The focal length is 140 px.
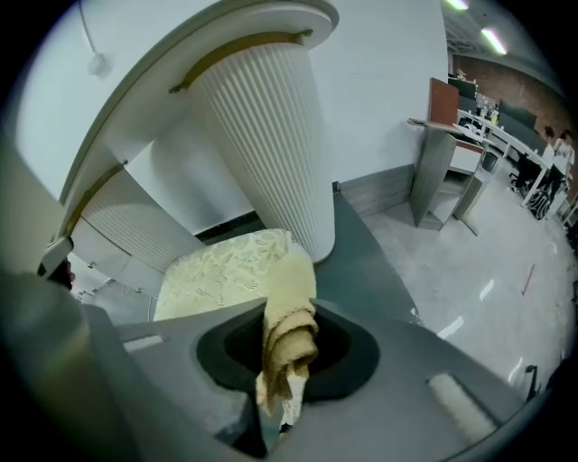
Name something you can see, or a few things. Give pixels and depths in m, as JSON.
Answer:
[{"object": "cloth", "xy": [289, 330], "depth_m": 0.072}, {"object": "seat", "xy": [226, 271], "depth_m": 0.218}, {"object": "ribbed pedestal", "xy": [271, 135], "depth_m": 0.208}]

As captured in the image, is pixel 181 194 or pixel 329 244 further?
pixel 181 194

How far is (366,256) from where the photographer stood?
564 mm

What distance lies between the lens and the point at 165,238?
1.443 ft

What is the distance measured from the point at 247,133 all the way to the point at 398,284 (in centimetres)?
69.4

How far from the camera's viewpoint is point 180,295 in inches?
8.37

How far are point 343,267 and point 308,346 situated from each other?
55.6 cm

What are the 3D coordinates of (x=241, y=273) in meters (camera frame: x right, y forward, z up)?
(-0.077, 0.206, -0.069)

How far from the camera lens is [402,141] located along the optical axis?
2.123 feet

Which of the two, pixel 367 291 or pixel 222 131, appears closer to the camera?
pixel 222 131

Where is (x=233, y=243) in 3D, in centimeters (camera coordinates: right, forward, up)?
(-11.0, 25.5, -2.5)

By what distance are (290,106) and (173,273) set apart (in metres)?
0.418

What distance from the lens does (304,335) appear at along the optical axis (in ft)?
0.239

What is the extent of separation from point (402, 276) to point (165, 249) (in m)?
1.246

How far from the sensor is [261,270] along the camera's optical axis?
20.1 centimetres

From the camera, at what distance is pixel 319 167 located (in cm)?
29.5

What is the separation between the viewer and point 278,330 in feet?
0.234

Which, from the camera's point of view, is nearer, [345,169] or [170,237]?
[170,237]
